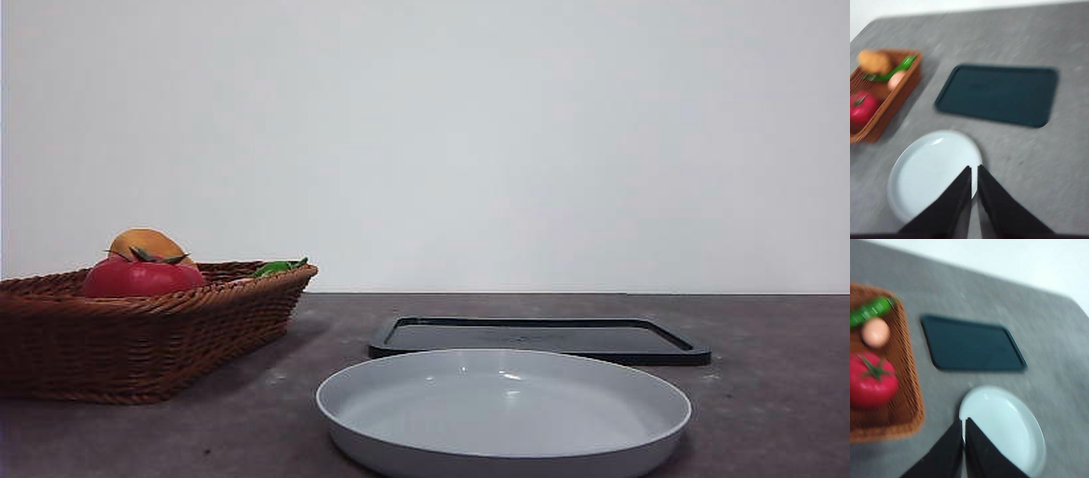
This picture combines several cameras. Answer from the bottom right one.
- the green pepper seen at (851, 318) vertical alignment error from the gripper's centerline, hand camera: 0.4 centimeters up
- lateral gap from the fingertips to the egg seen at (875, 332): 15.0 centimeters left
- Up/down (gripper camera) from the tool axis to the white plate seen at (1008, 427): Down
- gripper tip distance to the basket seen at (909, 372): 26.3 centimeters
